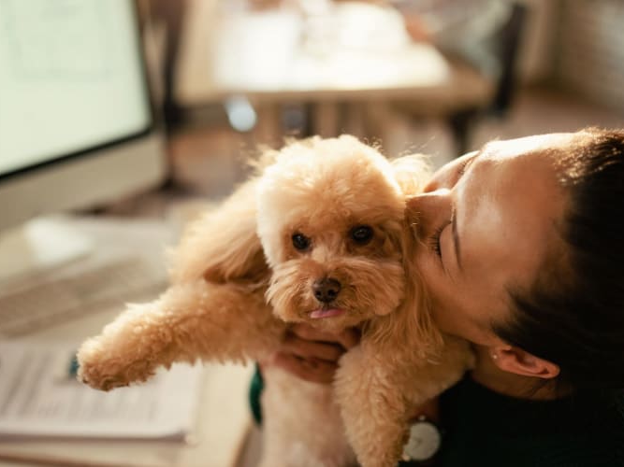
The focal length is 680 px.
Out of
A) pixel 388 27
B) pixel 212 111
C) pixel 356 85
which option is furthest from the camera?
pixel 212 111

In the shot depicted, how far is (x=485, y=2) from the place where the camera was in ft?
13.3

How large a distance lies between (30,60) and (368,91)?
1.38m

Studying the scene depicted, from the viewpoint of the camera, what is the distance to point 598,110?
14.8ft

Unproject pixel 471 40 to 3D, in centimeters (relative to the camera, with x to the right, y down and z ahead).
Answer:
(76, -92, 330)

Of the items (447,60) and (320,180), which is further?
(447,60)

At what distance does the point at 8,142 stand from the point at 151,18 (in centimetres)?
261

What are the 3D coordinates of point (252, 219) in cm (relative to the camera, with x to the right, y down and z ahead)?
(-7, -2, 81)

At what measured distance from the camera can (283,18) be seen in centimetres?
349

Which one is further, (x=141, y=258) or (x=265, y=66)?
(x=265, y=66)

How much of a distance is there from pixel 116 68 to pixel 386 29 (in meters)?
1.96

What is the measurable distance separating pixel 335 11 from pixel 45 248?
2.22 m

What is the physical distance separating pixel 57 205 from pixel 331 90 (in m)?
1.26

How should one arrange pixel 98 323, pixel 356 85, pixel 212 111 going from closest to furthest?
1. pixel 98 323
2. pixel 356 85
3. pixel 212 111

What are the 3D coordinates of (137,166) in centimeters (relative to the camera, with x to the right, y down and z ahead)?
(-36, -14, 140)

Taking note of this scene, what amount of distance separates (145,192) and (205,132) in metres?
0.93

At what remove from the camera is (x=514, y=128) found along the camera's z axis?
4.22 metres

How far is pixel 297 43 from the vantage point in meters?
2.92

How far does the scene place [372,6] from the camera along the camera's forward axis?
361 centimetres

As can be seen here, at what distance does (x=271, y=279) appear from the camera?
2.54ft

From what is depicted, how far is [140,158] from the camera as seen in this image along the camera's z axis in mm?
1396

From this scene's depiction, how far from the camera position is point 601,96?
4.64m

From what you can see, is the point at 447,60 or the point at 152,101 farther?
the point at 447,60
